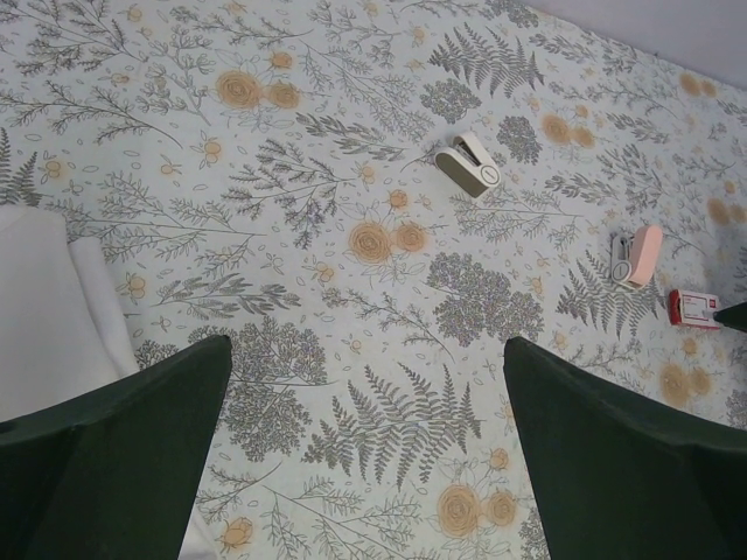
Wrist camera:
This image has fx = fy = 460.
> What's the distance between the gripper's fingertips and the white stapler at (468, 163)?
0.331 m
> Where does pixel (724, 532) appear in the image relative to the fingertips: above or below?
below
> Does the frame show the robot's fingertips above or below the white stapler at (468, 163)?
below
